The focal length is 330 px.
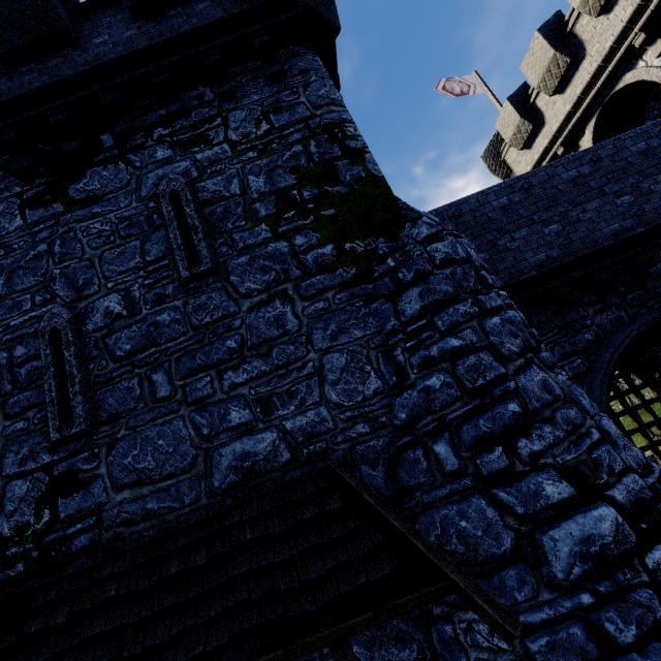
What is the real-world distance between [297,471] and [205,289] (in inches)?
119

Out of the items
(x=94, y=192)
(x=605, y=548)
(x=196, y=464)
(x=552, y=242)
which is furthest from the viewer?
(x=552, y=242)

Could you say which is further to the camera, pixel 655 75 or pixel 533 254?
pixel 655 75

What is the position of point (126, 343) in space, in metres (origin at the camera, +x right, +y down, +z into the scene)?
(-3.09, 0.20, 5.00)

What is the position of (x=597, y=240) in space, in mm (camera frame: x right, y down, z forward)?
(6207, -2101, 7684)

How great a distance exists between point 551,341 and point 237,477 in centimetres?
731

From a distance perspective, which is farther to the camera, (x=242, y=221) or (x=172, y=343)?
(x=242, y=221)

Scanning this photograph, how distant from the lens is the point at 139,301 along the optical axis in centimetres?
518

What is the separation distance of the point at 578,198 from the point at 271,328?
8.23 meters

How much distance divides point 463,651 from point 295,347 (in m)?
3.80

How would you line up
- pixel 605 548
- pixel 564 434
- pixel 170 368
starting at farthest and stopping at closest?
pixel 170 368, pixel 564 434, pixel 605 548

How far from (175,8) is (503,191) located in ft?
26.4

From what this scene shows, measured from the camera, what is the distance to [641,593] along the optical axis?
3.01m

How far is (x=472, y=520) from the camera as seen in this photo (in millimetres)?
3549

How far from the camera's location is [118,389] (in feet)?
15.8

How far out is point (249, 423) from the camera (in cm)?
449

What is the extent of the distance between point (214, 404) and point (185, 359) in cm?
81

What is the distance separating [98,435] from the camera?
464 cm

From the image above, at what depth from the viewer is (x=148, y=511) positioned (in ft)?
14.1

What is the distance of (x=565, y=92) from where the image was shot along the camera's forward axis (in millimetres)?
12102

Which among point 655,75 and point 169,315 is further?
point 655,75

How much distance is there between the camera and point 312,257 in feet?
16.8

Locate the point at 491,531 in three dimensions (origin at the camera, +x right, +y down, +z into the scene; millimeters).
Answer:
(1685, 2107, 3467)
